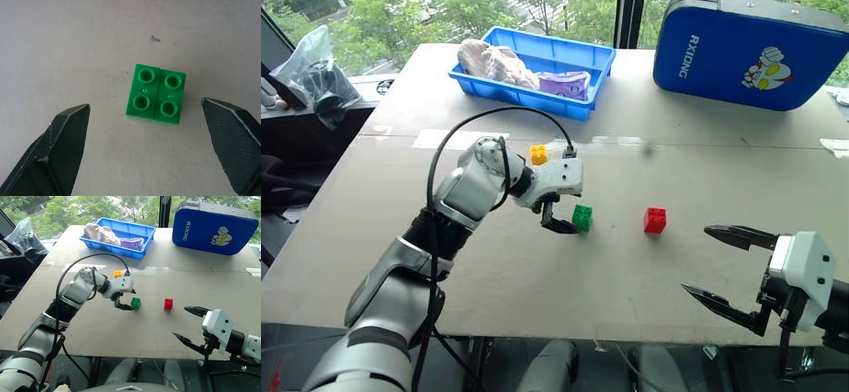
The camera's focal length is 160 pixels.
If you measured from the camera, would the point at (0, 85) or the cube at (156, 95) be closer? The nearer one is the cube at (156, 95).
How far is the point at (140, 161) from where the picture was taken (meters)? 0.117 m from the camera.
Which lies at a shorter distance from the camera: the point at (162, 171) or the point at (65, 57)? The point at (162, 171) is closer to the camera.
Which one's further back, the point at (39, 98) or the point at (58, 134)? The point at (39, 98), by depth.
